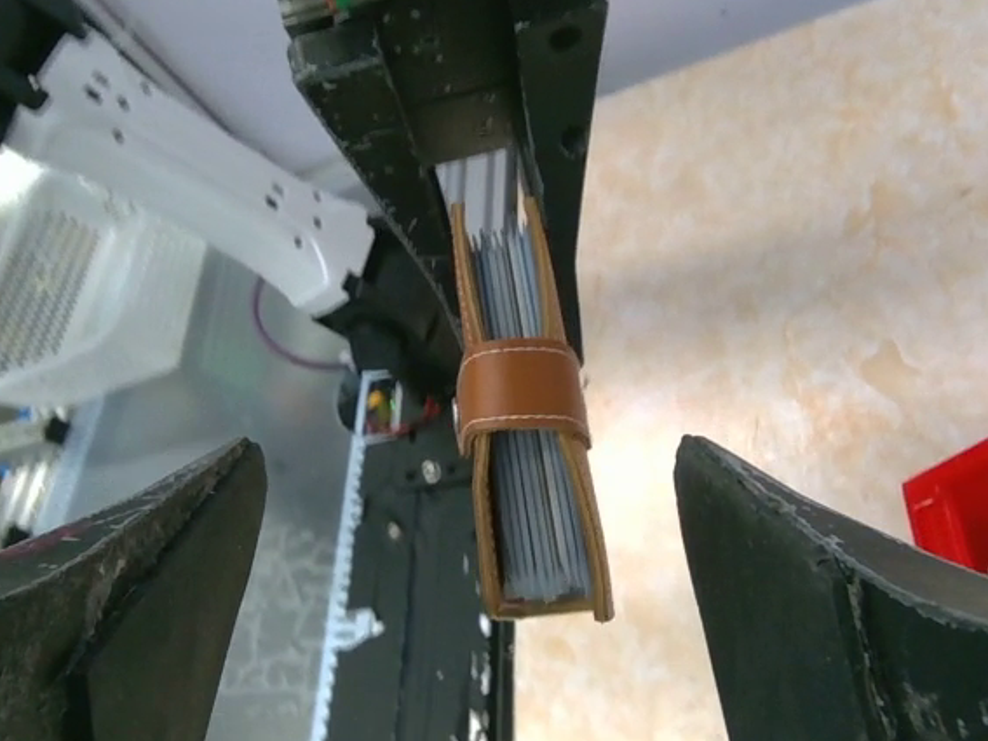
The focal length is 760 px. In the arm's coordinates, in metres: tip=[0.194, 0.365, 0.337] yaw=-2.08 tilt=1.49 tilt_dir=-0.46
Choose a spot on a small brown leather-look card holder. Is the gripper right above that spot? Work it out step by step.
Small brown leather-look card holder: at (523, 408)
Going straight down, the gripper lands at: (525, 505)
Offset right in the image ≈ 0.005 m
Offset up in the image ≈ 0.018 m
Image right, in the arm's axes = (cos(yaw), sin(yaw)) = (cos(-2.08), sin(-2.08)) = (-0.487, -0.873)
Image up, in the arm's axes = (-sin(yaw), cos(yaw)) = (0.873, -0.487)
Move = offset right × image right + offset up × image up = 0.005 × (-0.487, -0.873) + 0.018 × (0.873, -0.487) = (0.013, -0.013) m
Goal = tip + move = (0.194, 0.365) + (0.013, -0.013) = (0.207, 0.352) m
Length of the move = √(0.013² + (-0.013)²) = 0.018 m
Lined up (within 0.02 m)? 0.018 < 0.02, so yes
